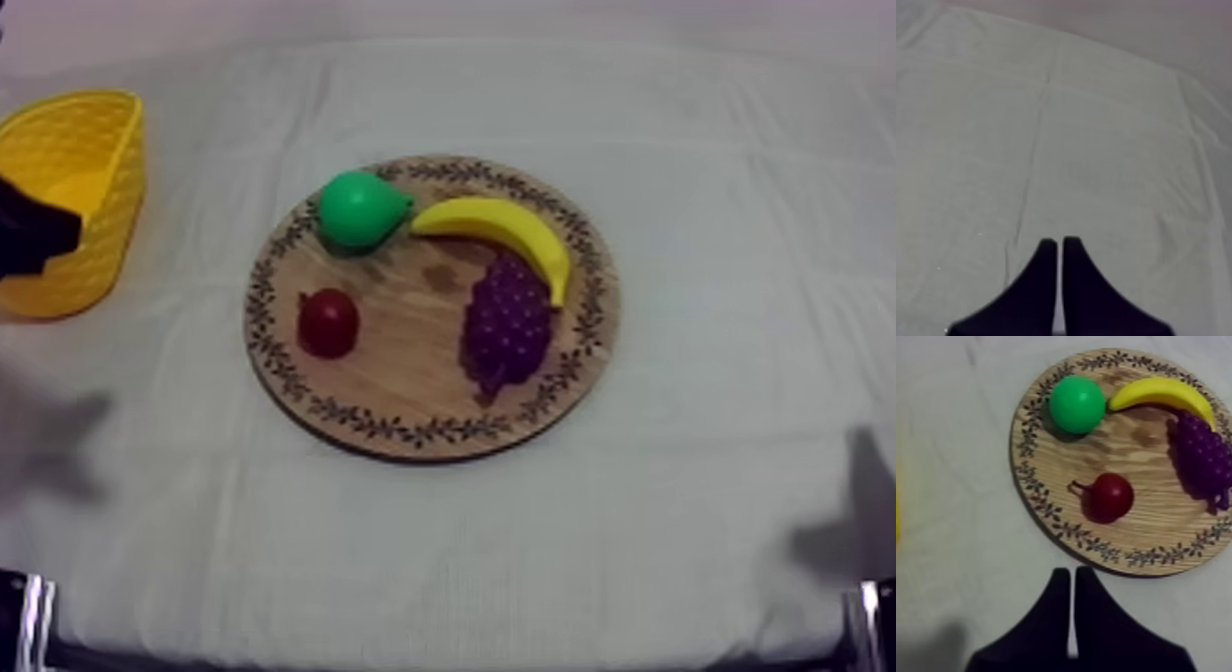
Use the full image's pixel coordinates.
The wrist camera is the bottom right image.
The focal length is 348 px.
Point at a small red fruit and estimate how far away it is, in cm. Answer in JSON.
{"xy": [1110, 497], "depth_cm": 35.6}
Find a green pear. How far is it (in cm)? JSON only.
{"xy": [1077, 404], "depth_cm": 37.2}
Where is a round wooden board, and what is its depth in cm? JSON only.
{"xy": [1148, 528], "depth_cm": 39.2}
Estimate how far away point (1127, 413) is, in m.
0.44
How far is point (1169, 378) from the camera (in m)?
0.42
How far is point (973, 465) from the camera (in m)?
0.39
